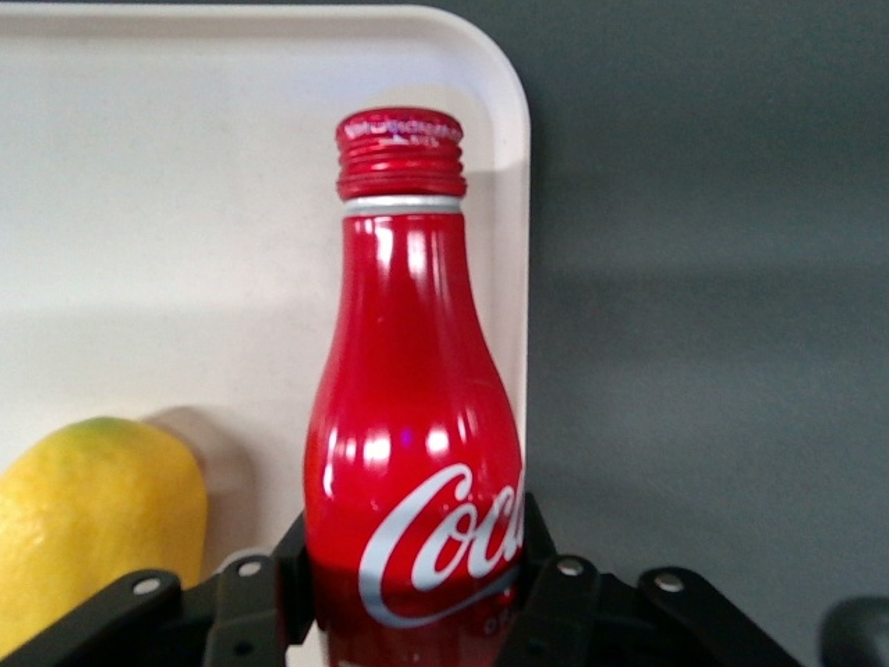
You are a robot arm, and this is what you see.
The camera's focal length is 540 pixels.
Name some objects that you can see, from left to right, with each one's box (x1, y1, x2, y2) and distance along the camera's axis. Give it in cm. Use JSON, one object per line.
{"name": "yellow lemon", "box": [0, 417, 207, 656], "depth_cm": 13.7}
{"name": "white tray", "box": [0, 4, 529, 571], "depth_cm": 16.7}

